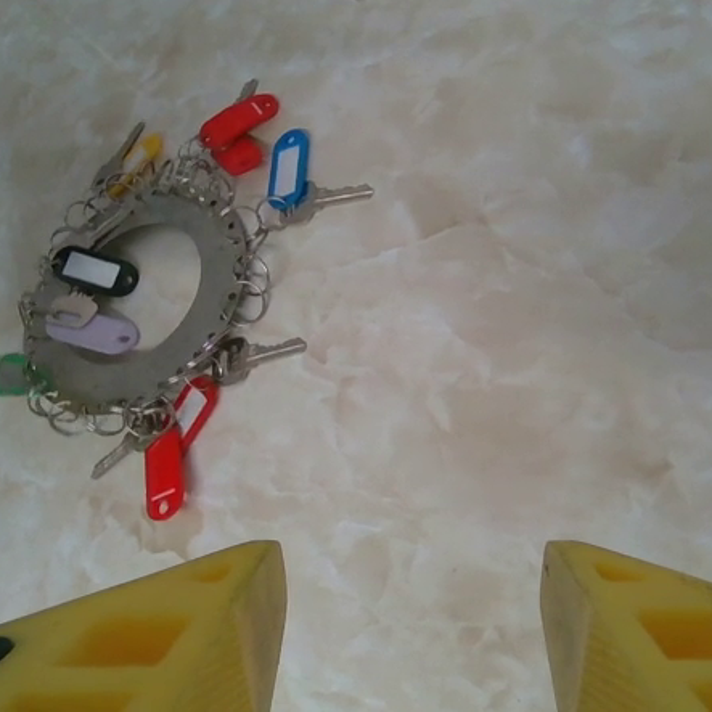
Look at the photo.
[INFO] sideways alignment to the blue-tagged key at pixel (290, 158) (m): left 0.064
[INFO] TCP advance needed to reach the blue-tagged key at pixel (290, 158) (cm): 27.7
